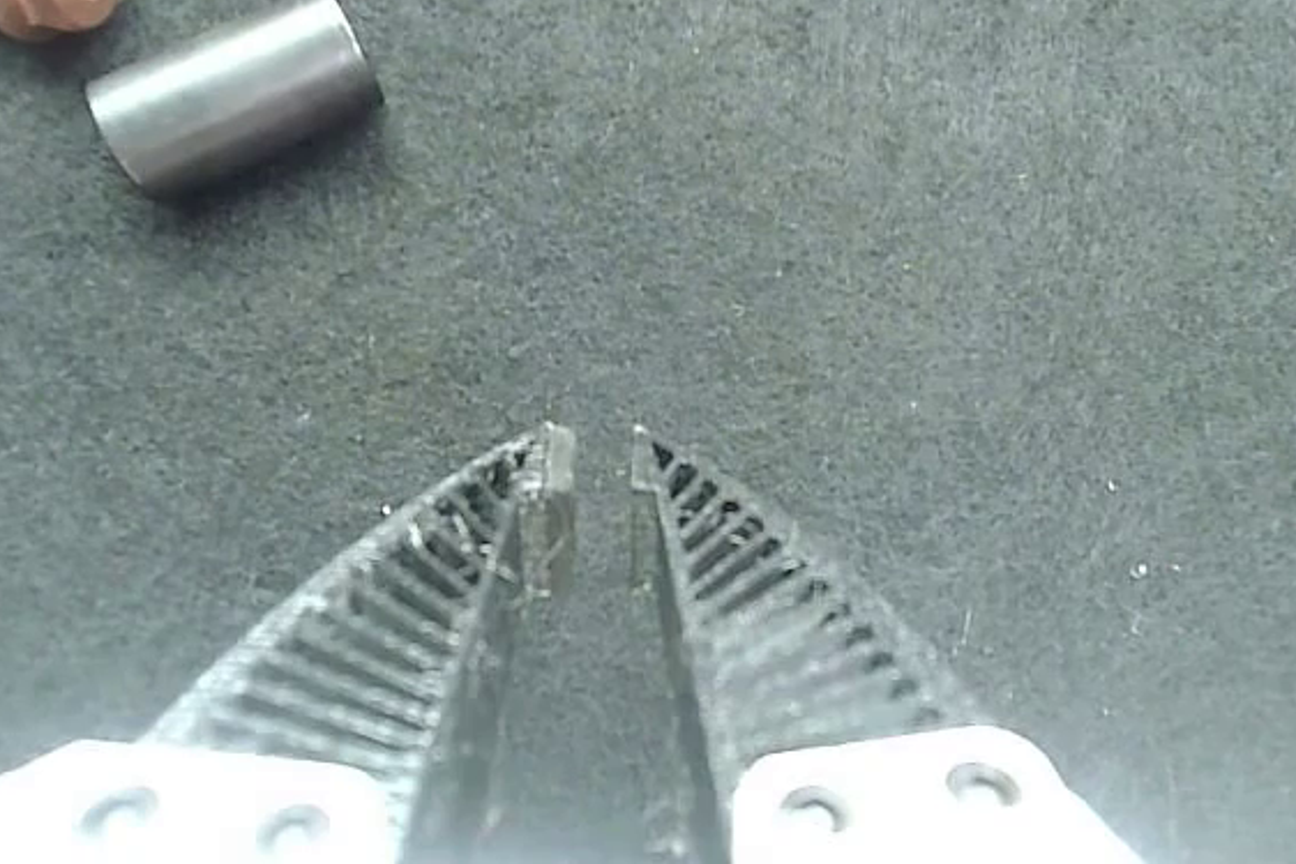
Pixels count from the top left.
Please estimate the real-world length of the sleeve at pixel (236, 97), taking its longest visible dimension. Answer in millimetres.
36 millimetres
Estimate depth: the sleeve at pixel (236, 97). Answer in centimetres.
14.5 centimetres
